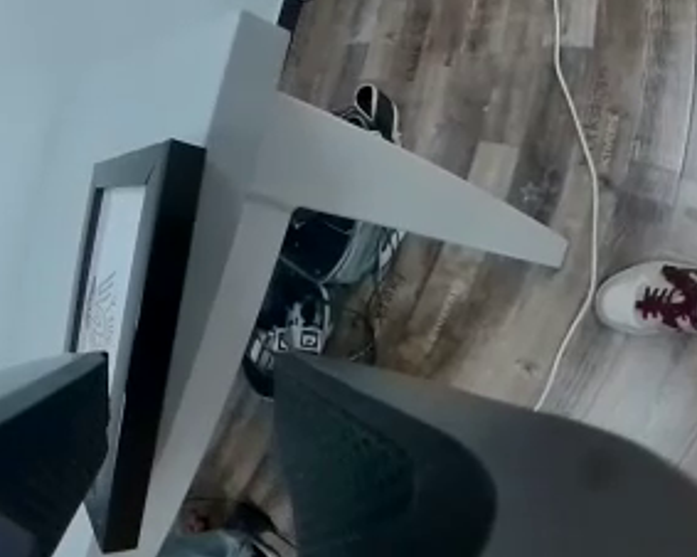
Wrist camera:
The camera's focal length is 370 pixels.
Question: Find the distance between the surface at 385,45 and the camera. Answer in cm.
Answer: It's 92.4 cm away.

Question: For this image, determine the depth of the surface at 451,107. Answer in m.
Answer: Approximately 0.839 m.

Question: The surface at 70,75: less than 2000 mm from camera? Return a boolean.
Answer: True

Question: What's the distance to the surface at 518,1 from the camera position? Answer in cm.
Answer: Somewhere near 71.9 cm.

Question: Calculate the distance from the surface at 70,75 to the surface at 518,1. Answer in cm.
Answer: Somewhere around 118.3 cm.

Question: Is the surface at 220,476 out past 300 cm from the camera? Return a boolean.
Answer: False

